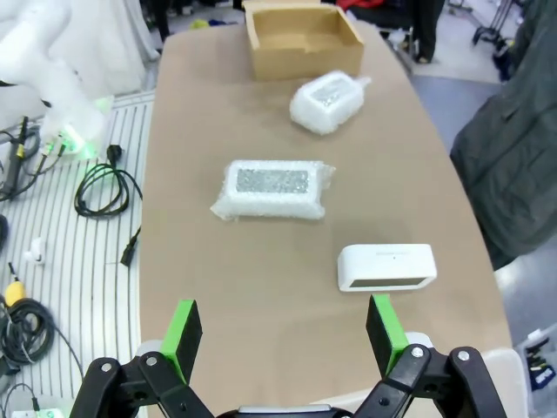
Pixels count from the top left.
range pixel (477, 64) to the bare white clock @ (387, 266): 294.8 cm
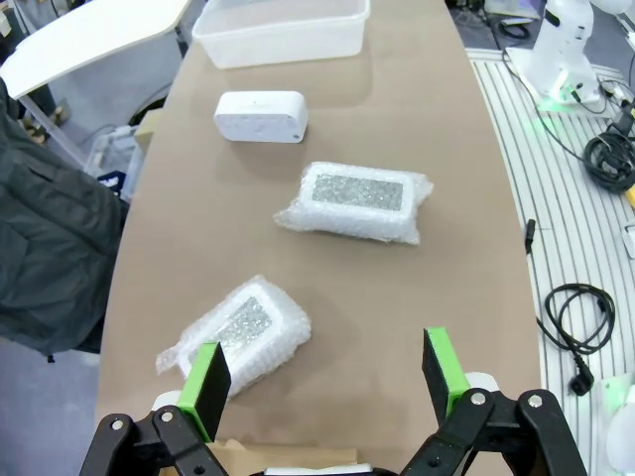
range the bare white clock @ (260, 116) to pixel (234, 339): 31.2 cm
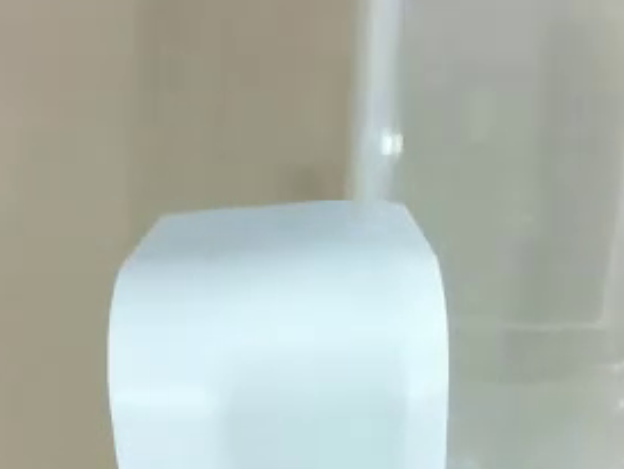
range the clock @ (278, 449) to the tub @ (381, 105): 24.5 cm
